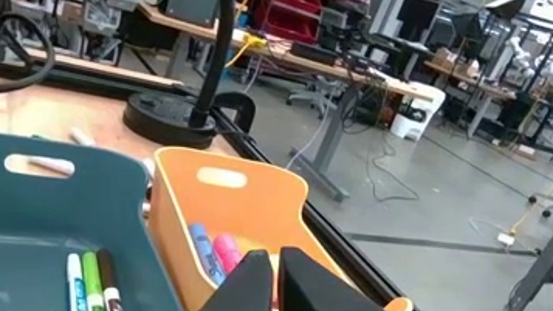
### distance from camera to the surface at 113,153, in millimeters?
Around 355 millimeters.

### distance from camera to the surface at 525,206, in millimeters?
Around 4490 millimeters.

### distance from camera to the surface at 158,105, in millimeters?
Around 675 millimeters.

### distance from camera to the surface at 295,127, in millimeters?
Around 4221 millimeters.

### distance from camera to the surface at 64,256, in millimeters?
Around 349 millimeters.

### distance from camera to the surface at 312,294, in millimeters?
Around 80 millimeters.

